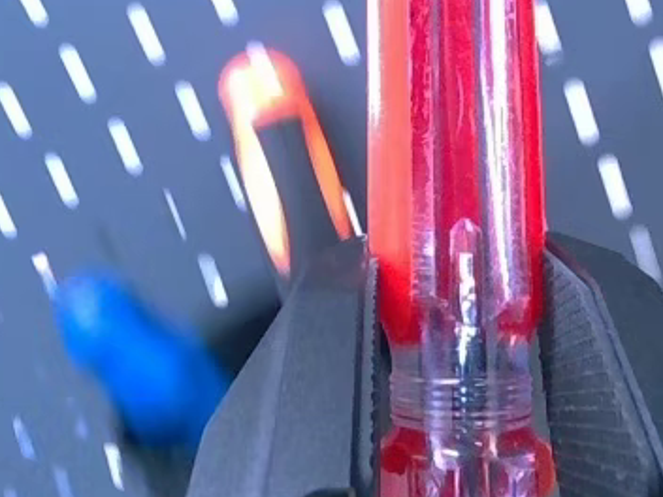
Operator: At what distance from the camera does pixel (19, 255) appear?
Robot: approximately 21.3 cm
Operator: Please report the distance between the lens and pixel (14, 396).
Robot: approximately 23.3 cm
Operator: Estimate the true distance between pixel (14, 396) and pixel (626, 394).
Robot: approximately 20.9 cm
